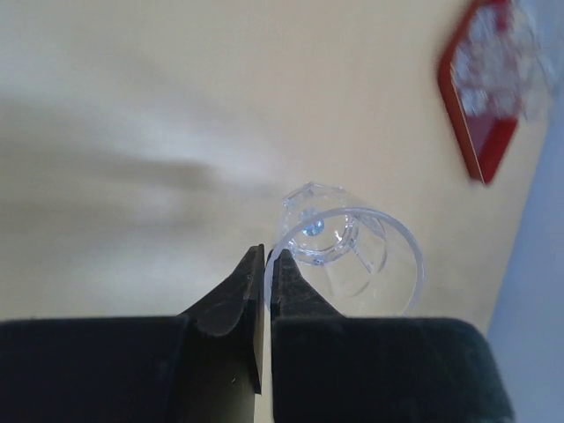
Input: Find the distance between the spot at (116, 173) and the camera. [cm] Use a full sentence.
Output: The spot at (116, 173) sits 18.5 centimeters from the camera.
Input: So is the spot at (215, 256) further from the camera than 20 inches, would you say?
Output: No
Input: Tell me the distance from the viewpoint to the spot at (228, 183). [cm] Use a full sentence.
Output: The distance between the lens and the spot at (228, 183) is 23.4 centimeters.
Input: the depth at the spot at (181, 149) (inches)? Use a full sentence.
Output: In this image, the depth of the spot at (181, 149) is roughly 8.1 inches.
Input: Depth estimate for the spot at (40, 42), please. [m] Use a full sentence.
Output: Looking through the camera, the spot at (40, 42) is about 0.152 meters away.
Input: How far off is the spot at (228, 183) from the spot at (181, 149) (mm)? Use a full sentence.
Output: Measured in 3D, the distance from the spot at (181, 149) to the spot at (228, 183) is 40 millimeters.
